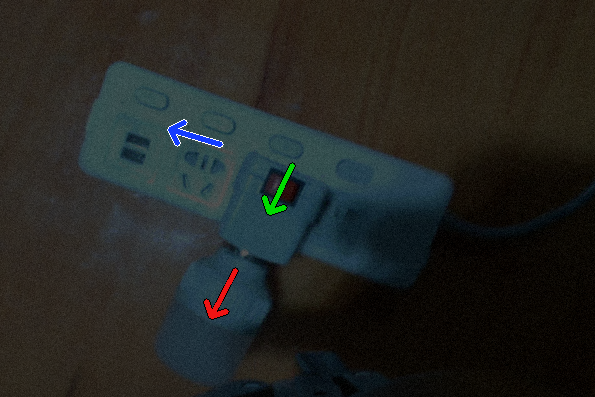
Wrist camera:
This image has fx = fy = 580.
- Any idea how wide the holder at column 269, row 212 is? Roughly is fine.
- 41 mm.
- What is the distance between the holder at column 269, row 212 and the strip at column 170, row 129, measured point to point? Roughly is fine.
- 97 mm.
